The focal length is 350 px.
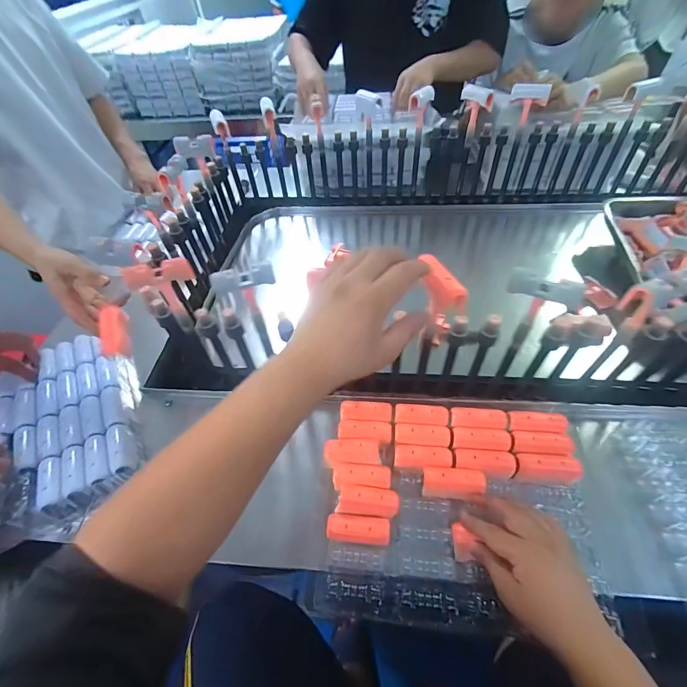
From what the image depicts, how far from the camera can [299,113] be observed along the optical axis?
3.135 ft

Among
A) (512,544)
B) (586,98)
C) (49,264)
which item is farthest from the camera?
(586,98)

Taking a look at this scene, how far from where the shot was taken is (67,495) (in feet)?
1.513

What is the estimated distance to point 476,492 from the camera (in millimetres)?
431

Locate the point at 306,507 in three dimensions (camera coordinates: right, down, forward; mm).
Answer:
(-52, 232, 498)

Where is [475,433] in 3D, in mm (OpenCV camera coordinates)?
(184, 125, 489)

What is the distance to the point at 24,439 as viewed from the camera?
0.527 meters

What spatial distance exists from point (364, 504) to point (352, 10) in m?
1.280

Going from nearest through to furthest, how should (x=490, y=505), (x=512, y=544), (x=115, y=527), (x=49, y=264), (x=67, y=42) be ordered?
1. (x=115, y=527)
2. (x=512, y=544)
3. (x=490, y=505)
4. (x=49, y=264)
5. (x=67, y=42)

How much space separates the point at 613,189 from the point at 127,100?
2.060 metres

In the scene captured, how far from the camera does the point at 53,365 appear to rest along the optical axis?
24.34 inches

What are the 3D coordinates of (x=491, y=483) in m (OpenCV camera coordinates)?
(0.190, 0.180, 0.452)

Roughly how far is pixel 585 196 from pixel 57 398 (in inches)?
48.19

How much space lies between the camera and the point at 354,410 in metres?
0.522

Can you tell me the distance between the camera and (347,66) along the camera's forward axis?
109.9 cm

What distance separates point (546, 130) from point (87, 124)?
3.596ft

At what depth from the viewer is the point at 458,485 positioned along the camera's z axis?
43.6 centimetres

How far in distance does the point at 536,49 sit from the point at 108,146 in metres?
1.273

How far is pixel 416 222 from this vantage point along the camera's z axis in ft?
3.362

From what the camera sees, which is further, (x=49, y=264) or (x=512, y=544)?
(x=49, y=264)

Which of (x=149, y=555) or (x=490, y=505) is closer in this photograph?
(x=149, y=555)

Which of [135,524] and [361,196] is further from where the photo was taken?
[361,196]

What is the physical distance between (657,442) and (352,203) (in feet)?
2.690
